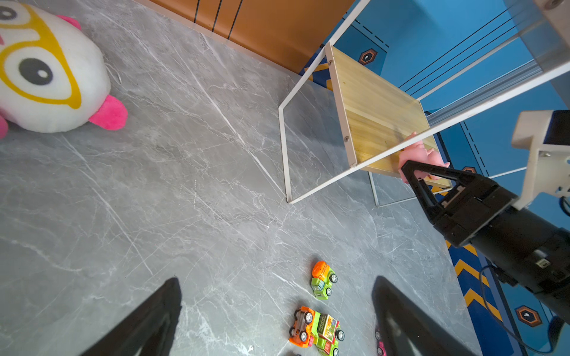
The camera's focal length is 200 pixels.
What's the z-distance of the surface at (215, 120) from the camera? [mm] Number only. 350
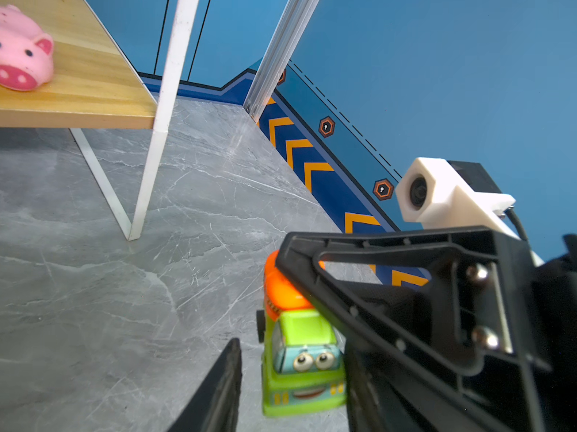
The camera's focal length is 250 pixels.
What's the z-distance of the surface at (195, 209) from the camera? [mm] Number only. 370
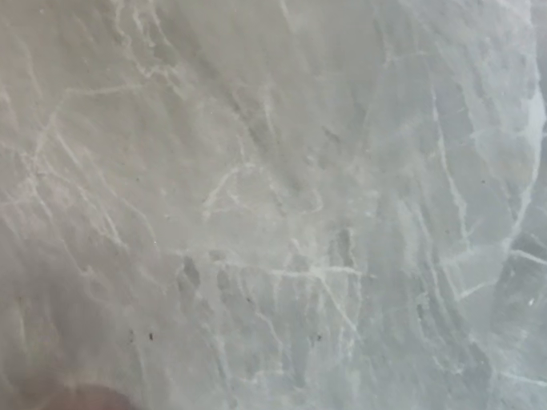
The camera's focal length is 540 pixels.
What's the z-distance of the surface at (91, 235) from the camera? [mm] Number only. 120
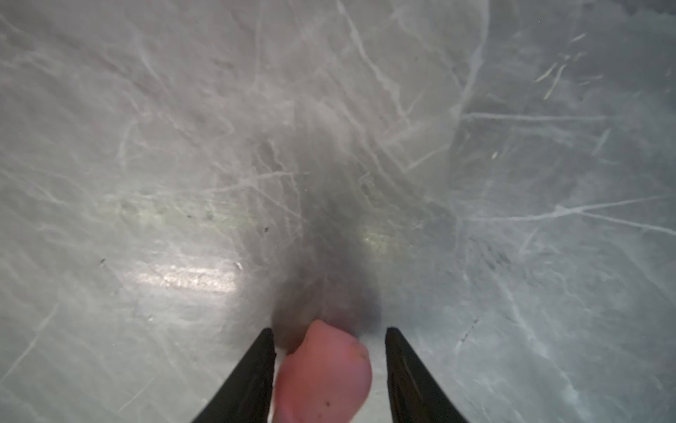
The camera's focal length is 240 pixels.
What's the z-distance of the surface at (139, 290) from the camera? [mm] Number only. 89
